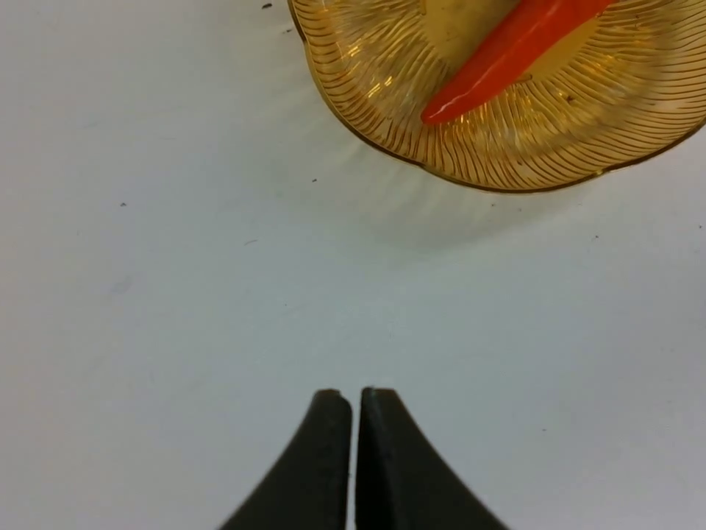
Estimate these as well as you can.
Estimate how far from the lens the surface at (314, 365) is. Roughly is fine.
38 centimeters
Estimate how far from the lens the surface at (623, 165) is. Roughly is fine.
34 centimeters
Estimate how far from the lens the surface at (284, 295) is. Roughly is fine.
39 centimeters
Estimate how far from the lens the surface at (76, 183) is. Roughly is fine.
40 centimeters
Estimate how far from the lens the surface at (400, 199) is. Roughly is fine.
39 centimeters
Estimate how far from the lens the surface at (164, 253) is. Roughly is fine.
39 centimeters
